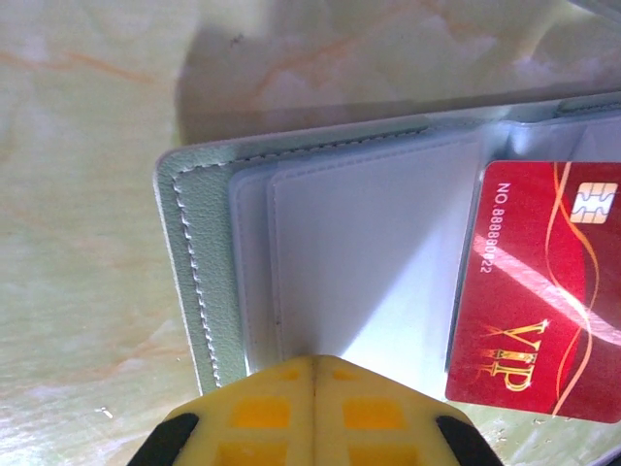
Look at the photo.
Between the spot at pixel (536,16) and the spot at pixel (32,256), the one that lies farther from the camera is the spot at pixel (536,16).
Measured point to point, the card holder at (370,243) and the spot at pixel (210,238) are 36 mm apart.
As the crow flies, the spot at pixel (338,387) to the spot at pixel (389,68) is 65 mm.
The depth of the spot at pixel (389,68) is 79 mm.
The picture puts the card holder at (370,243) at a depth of 88 mm.
